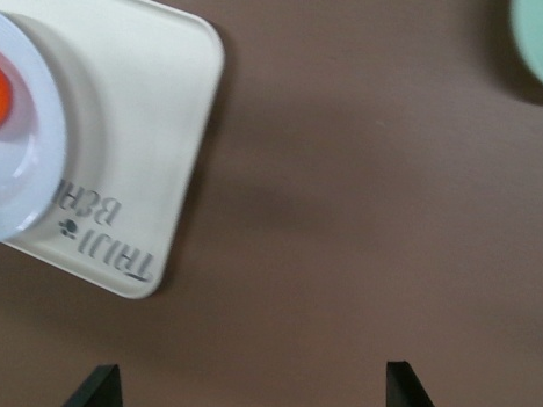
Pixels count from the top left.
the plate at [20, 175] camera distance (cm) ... 44.7
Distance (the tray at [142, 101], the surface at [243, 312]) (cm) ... 21.4
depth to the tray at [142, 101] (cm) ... 40.4
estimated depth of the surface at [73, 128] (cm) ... 42.8
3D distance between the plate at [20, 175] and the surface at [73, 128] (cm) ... 7.7
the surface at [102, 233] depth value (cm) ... 44.0
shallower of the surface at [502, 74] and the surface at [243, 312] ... surface at [502, 74]
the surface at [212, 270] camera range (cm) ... 42.3
